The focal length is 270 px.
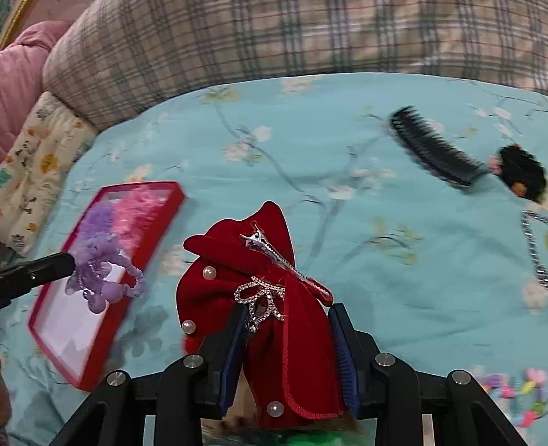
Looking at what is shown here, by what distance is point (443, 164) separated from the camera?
0.220 m

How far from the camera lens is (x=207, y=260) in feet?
0.454

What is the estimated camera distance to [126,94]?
1.645ft

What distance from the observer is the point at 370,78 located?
348 millimetres

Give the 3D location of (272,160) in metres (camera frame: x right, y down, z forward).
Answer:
(-0.002, -0.080, 0.333)

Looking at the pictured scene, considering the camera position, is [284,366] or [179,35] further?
[179,35]

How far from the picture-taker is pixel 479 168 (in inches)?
7.64

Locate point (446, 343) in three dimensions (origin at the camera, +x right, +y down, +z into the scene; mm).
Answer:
(114, 78, 135)

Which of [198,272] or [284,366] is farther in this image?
[198,272]

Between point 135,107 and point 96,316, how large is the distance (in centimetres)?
49.3

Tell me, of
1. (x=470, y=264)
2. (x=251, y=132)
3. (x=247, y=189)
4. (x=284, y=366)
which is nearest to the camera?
(x=284, y=366)

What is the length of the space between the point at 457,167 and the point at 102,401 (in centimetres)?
29.7

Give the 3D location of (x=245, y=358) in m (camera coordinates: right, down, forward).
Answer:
(-0.012, 0.057, 0.100)

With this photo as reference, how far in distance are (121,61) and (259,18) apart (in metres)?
0.317

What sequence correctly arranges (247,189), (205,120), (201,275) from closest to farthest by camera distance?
(201,275)
(247,189)
(205,120)

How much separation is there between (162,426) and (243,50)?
0.493 metres

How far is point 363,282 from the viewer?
19.2 centimetres

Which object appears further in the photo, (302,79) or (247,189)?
(302,79)

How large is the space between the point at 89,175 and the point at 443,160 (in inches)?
25.96

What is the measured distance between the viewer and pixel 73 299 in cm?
29.9

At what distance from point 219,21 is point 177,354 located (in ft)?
1.611

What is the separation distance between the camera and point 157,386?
6.6 cm

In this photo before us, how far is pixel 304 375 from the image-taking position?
0.277 feet
